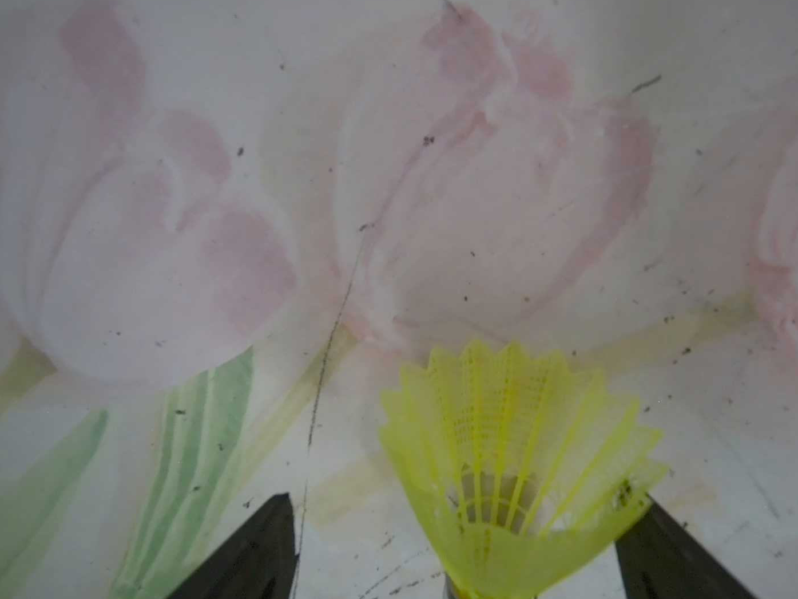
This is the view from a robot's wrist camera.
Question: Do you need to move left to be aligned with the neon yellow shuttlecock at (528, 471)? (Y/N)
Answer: N.

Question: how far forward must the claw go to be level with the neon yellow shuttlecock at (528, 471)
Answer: About 25 mm.

